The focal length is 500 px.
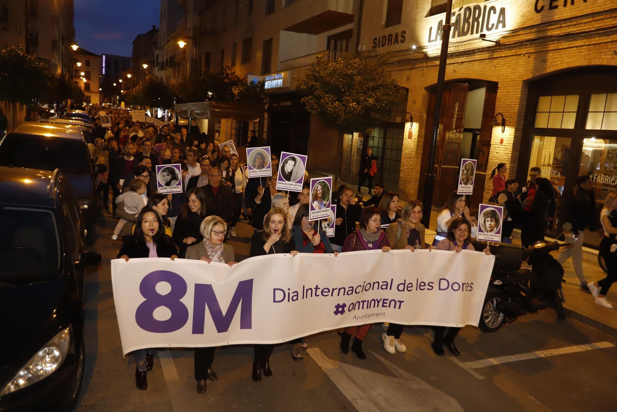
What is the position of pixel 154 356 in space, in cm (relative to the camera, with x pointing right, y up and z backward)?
(-164, -160, -532)

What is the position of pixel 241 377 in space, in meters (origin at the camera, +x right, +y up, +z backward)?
(-0.67, -1.70, -4.96)

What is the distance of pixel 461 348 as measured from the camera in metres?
6.16

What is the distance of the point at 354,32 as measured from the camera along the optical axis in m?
20.6

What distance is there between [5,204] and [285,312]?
2822mm

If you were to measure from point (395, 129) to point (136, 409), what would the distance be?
16.4 metres

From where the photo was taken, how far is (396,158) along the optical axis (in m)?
19.2

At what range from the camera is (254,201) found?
9.57 meters

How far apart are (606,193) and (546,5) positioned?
4.82 metres

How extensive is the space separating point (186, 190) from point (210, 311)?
556cm

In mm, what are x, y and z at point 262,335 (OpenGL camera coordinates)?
(-430, -1201, -4625)

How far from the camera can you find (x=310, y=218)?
21.1 ft

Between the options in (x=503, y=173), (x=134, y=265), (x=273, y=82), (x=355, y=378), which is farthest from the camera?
(x=273, y=82)

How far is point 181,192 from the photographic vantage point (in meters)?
8.72

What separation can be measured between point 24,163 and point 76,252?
5101 millimetres

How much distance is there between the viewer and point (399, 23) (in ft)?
58.7

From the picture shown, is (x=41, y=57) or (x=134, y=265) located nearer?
(x=134, y=265)

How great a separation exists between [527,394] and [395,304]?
1.58m

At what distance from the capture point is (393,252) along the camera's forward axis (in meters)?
5.18

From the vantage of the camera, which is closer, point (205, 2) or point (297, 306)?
point (297, 306)

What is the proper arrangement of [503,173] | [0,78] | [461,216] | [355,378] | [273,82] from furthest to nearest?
[273,82], [0,78], [503,173], [461,216], [355,378]

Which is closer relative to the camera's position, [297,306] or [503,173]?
[297,306]

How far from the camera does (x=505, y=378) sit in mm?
5410
